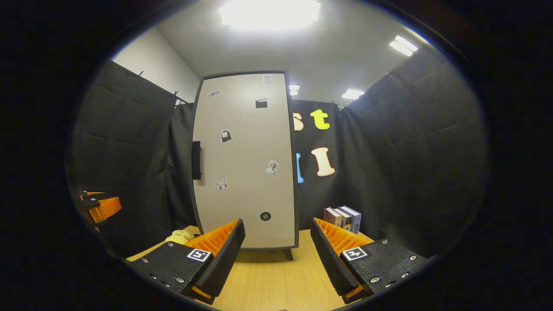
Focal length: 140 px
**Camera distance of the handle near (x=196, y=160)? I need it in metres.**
That's 0.422 metres.

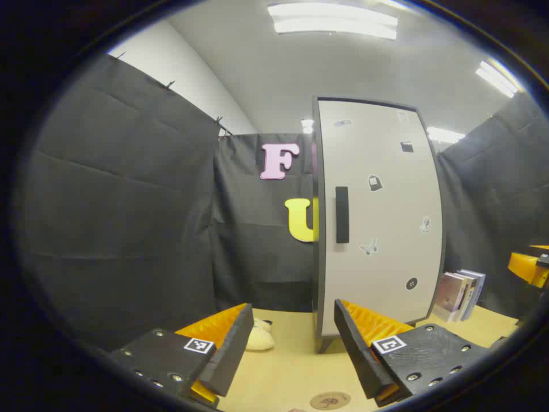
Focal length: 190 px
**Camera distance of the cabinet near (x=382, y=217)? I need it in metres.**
That's 0.409 metres.

